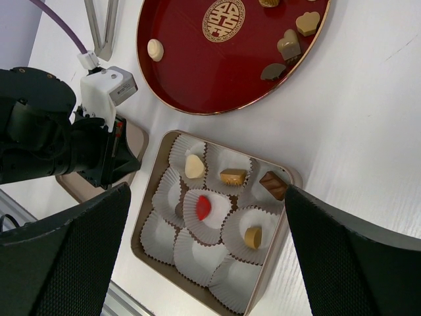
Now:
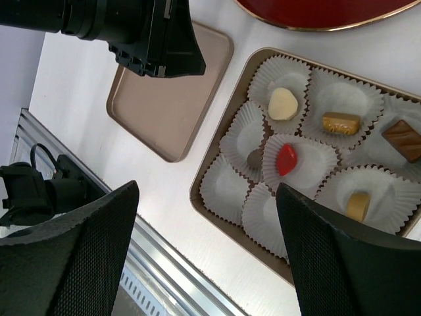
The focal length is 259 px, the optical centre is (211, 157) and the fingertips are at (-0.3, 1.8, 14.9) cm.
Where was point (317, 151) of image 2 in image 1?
[222, 198]
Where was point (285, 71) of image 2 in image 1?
[194, 142]
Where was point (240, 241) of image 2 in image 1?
[172, 278]
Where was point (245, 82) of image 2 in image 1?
[165, 153]
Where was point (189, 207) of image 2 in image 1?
[131, 254]
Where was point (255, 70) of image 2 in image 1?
[172, 143]
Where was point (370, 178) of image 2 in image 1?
[259, 215]
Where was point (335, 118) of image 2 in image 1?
[228, 174]
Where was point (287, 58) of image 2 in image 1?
[189, 135]
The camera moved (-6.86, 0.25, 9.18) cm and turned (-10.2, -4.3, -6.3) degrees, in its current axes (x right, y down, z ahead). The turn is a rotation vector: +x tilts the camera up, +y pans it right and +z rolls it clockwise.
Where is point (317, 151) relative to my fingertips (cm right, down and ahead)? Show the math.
In image 1: (222, 198)
Lens distortion: small
Without the rotation = (222, 198) rotated by (10.2, 4.3, 6.3) degrees = (239, 154)
Disparity in x = 239 - 317 = -78 px
Pixels from centre = 239 - 211 = 28 px
Depth = (focal length × move right - pixels from centre × move ahead) / disparity = (259 × (-6.86) - 28 × 9.18) / (-78) = (-1776.74 - 257.04) / (-78) = -2033.78 / (-78) = 26.1 cm
Right of the camera = (x - centre x) × depth / focal length = (317 - 211) × 26.1 / 259 = 10.7 cm
Down from the camera = (y - centre y) × depth / focal length = (151 - 157) × 26.1 / 259 = -0.6 cm
From the fingertips = (right, down, depth) - fingertips = (10.7, -0.6, 26.1) - (-0.3, 1.8, 14.9) = (11.0, -2.4, 11.2) cm
Is that point where the fingertips would close? no
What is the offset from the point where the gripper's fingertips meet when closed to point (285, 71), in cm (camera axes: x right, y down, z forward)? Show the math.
In image 1: (194, 142)
Lens distortion: small
Without the rotation = (194, 142) rotated by (10.2, 4.3, 6.3) degrees = (218, 94)
Disparity in x = 218 - 285 = -67 px
Pixels from centre = 218 - 211 = 7 px
Depth = (focal length × move right - pixels from centre × move ahead) / disparity = (259 × (-6.86) - 7 × 9.18) / (-67) = (-1776.74 - 64.26) / (-67) = -1841 / (-67) = 27.5 cm
Right of the camera ≈ 8.0 cm
Down from the camera ≈ -9.2 cm
From the fingertips = (right, down, depth) - fingertips = (8.0, -9.2, 27.5) - (-0.3, 1.8, 14.9) = (8.3, -11.0, 12.6) cm
Is that point where the fingertips would close? no
